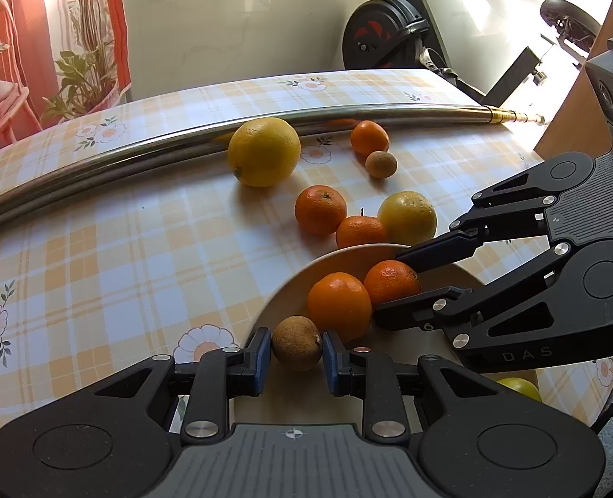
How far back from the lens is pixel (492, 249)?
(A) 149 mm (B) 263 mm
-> B
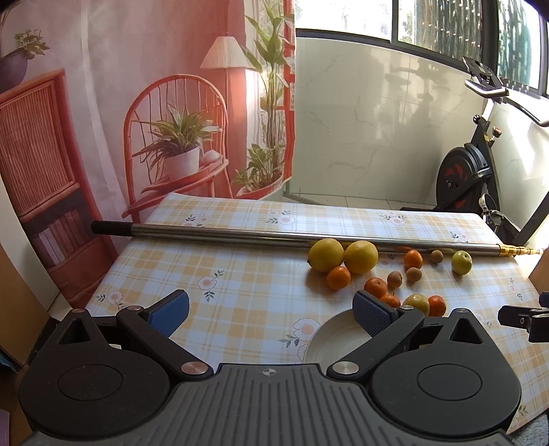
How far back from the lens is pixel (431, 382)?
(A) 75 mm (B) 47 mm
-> B
